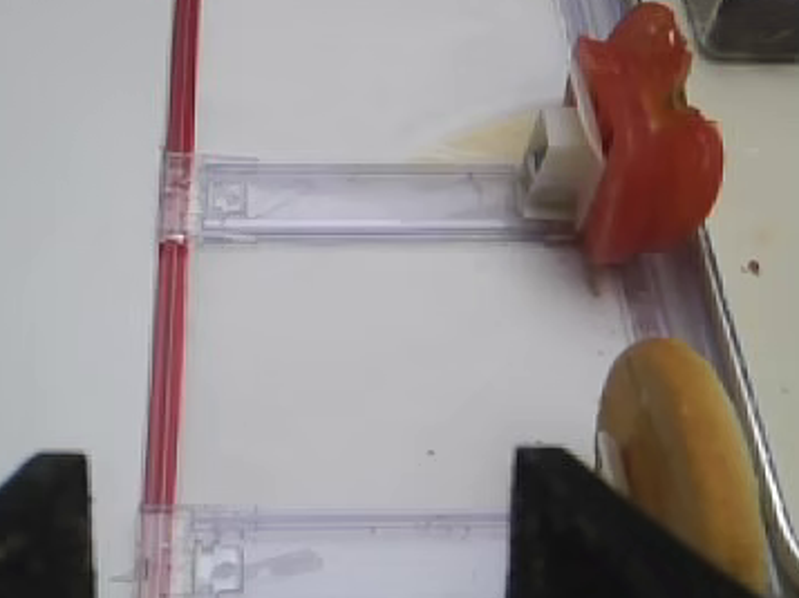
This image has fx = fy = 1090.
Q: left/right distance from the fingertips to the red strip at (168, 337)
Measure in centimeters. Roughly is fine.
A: Left by 4 centimeters
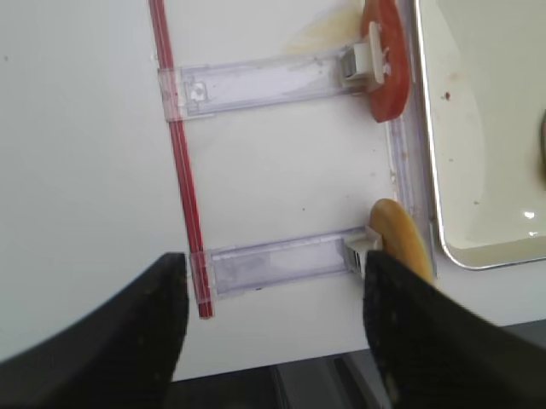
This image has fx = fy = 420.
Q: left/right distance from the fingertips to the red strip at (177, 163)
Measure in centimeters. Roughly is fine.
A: Left by 7 centimeters
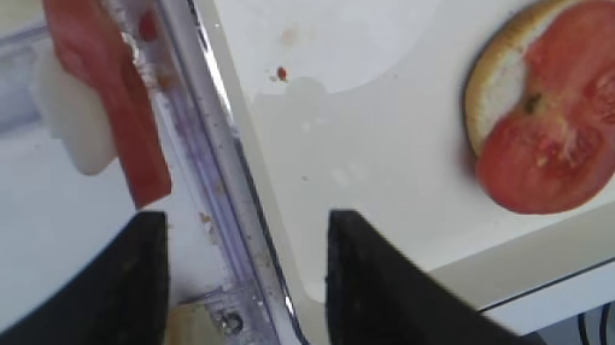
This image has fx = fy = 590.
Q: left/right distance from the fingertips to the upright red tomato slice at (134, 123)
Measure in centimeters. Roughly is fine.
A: Left by 3 centimeters
